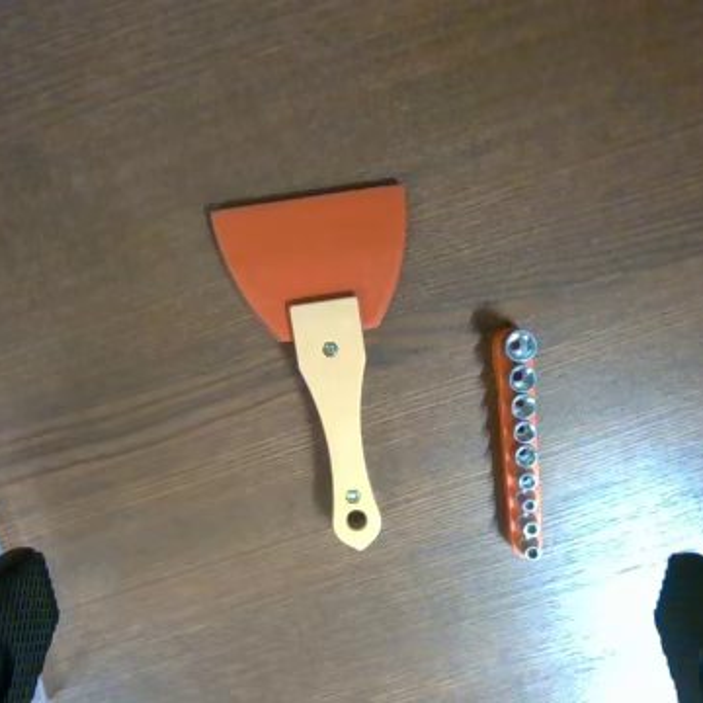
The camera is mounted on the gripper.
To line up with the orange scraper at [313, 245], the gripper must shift left.
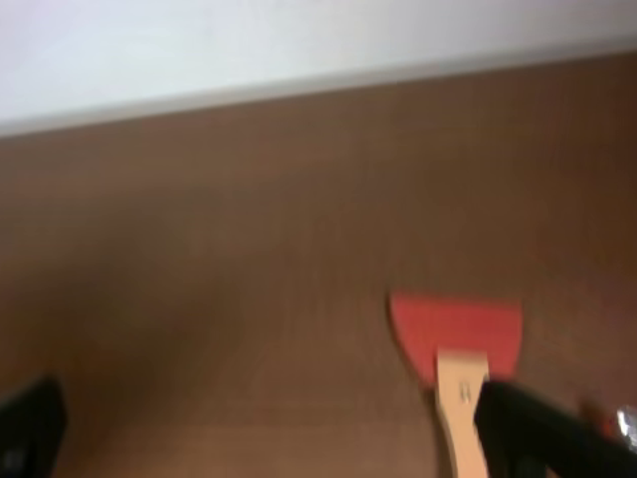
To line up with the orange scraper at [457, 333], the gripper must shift right.
